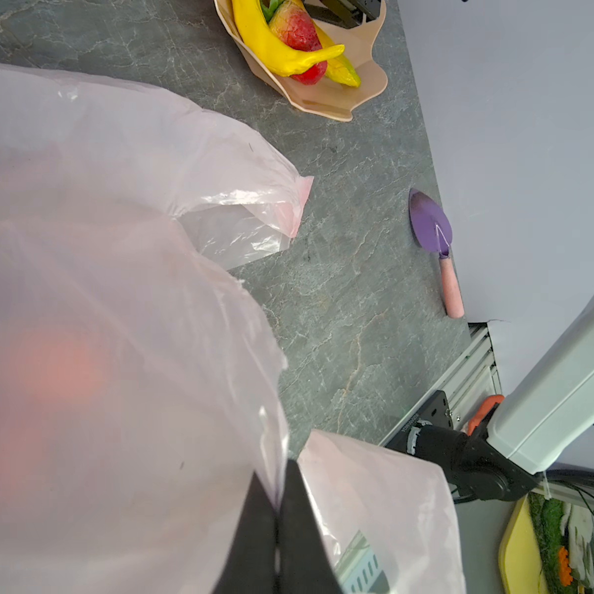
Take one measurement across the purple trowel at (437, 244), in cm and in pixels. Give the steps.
True span ≈ 19.4 cm
Edge pixels: (415, 189), (462, 303)
Span in the image = √((462 - 415)² + (303 - 189)²) = 123 px
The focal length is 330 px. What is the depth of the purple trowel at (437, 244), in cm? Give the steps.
Distance = focal length · true span / span in the image = 330 · 19.4 / 123 = 52.0 cm
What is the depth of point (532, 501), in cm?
69.6
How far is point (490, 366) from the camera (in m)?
0.653
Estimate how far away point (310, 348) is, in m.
0.372
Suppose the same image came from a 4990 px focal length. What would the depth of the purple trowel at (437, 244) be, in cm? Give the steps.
Distance = focal length · true span / span in the image = 4990 · 19.4 / 123 = 787.0 cm
